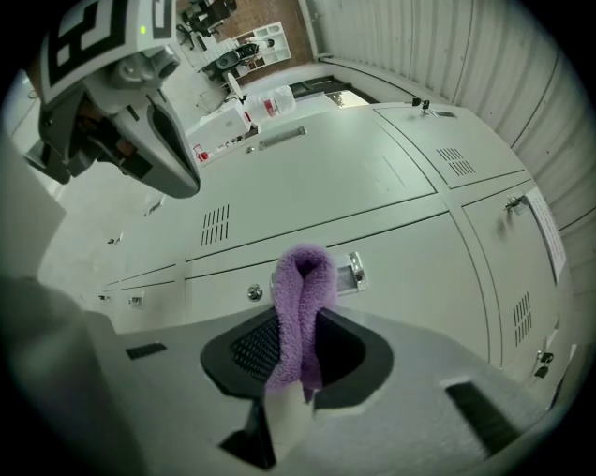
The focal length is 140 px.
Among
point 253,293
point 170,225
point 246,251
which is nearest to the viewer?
point 253,293

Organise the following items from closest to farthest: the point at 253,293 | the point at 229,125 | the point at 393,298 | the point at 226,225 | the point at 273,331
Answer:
1. the point at 273,331
2. the point at 393,298
3. the point at 253,293
4. the point at 226,225
5. the point at 229,125

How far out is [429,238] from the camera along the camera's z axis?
0.437ft

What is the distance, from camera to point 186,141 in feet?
0.374

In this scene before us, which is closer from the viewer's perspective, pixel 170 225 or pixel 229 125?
pixel 170 225

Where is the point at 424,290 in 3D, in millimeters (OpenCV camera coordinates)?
(137, 59, 118)

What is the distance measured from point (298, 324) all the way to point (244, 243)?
14.4 centimetres

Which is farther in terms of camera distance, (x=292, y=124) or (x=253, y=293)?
(x=292, y=124)

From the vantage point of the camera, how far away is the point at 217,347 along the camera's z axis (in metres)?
0.048

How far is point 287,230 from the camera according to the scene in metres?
0.184

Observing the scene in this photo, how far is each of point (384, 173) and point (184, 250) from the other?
367mm

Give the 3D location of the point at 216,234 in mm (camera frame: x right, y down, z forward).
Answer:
(-134, -5, 215)

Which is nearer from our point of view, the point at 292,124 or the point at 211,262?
the point at 211,262

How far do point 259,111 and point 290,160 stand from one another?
52.91 inches

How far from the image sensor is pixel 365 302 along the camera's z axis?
0.437ft

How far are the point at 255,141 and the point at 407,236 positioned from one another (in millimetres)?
351

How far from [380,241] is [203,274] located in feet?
0.833

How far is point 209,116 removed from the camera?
3.178 ft

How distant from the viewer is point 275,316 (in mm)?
81

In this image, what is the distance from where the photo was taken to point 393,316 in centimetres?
12.0

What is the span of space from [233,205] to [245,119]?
1.398 metres

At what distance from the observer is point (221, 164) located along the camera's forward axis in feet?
0.948

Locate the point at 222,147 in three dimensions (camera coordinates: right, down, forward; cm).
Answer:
(-91.0, -108.4, 140.1)
